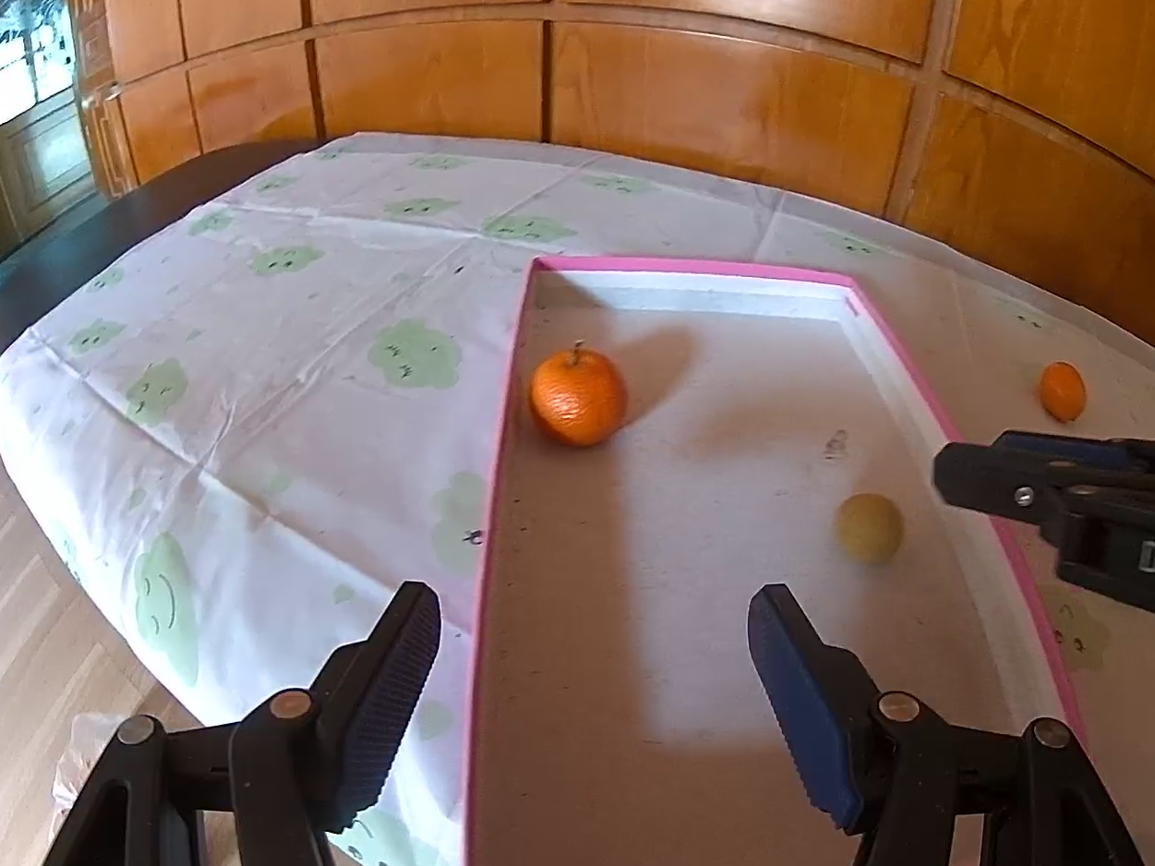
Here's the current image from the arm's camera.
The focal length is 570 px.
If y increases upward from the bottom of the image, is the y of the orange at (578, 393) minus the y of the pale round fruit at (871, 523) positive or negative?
Positive.
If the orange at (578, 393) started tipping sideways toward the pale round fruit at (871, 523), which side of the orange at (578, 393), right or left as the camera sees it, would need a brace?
Right.
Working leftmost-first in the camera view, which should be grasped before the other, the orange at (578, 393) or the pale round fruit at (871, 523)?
The orange.
